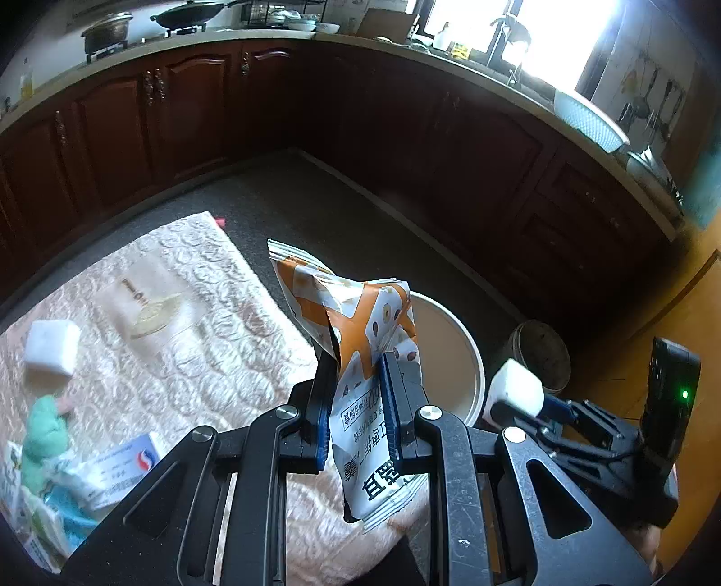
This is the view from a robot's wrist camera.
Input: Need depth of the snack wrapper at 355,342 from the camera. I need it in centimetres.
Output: 9.8 centimetres
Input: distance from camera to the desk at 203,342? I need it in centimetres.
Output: 24.7 centimetres
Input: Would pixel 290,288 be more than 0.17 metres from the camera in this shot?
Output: no
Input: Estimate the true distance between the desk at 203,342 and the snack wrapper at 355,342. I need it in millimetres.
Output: 217 millimetres
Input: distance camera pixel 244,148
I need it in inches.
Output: 49.5 inches
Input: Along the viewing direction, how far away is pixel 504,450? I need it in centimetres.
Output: 6.0 centimetres
